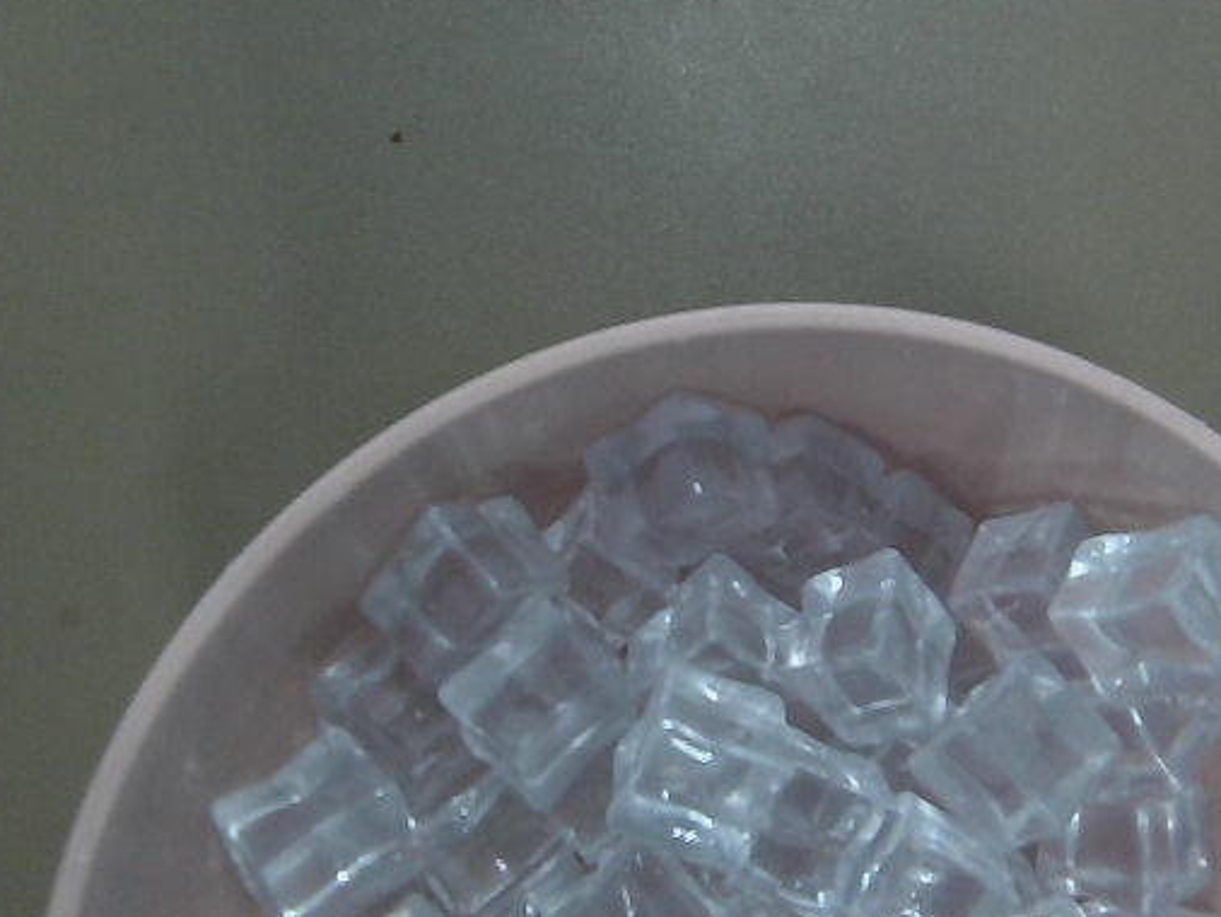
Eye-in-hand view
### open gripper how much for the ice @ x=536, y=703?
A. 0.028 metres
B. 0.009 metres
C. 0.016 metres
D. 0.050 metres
A

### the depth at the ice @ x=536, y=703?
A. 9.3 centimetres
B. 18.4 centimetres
B

